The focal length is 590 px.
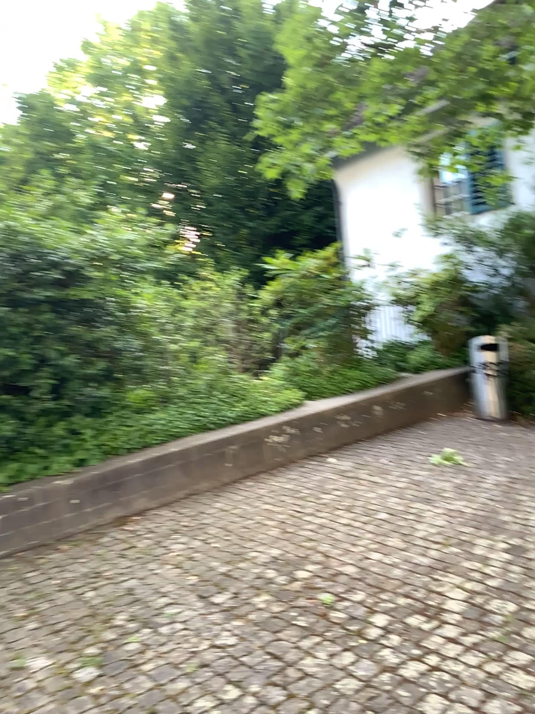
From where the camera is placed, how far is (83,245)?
4180 millimetres

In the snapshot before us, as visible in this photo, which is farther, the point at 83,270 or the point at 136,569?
the point at 83,270

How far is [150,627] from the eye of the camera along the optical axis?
2.54 m

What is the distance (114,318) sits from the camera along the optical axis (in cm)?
471

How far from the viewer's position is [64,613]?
2.73 meters

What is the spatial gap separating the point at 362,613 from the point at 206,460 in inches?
103

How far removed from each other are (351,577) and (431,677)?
83 cm

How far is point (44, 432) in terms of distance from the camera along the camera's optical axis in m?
4.35

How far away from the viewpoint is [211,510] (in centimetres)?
404

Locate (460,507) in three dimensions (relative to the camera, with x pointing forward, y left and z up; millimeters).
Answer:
(3645, -1191, -974)

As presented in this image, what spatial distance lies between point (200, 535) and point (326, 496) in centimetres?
98

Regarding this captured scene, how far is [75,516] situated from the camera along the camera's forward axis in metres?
4.00

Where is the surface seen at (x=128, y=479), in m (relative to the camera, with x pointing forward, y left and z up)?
(4.49, 1.05, -0.99)

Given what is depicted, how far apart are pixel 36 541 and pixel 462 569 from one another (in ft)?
8.27

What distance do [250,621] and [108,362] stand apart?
9.05 ft

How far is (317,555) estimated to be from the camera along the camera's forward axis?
3.15 meters

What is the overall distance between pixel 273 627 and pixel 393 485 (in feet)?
6.52

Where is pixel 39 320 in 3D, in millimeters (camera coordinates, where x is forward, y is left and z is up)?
(4113, 1577, 197)

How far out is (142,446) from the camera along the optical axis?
15.8ft
